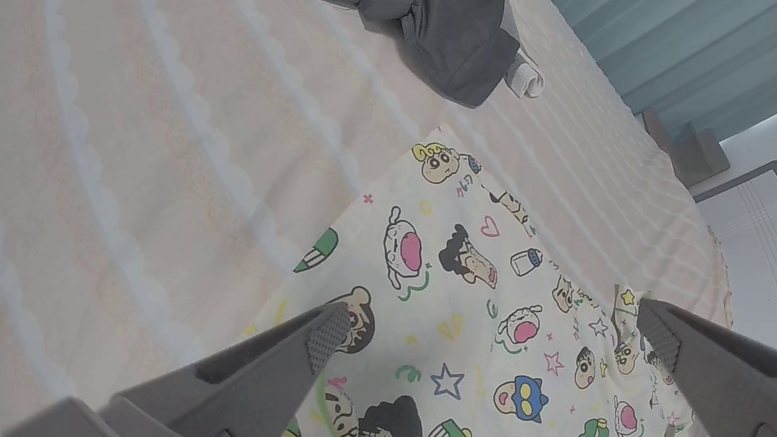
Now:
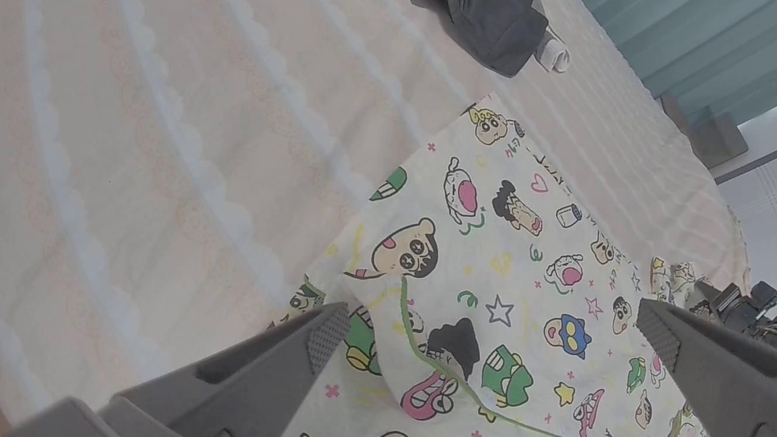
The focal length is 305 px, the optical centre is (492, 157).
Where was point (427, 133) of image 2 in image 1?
[368, 181]
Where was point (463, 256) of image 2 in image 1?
[405, 324]
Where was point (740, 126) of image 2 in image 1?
[722, 143]
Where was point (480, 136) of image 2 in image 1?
[427, 175]
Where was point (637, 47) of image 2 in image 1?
[618, 62]
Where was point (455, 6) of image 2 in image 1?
[410, 32]
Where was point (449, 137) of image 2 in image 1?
[389, 183]
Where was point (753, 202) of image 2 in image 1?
[734, 221]
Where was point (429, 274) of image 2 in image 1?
[364, 348]
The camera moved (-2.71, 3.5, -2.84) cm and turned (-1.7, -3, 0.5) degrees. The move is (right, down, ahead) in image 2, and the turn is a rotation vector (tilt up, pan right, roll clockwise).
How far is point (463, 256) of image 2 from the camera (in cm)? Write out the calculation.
Match in image 1: (405, 324)
Lens distortion: too large to triangulate
Estimated depth ≈ 22.2 cm
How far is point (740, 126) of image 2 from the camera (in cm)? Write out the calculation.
Match in image 1: (722, 143)
Lens distortion: too large to triangulate
Estimated depth ≈ 133.6 cm
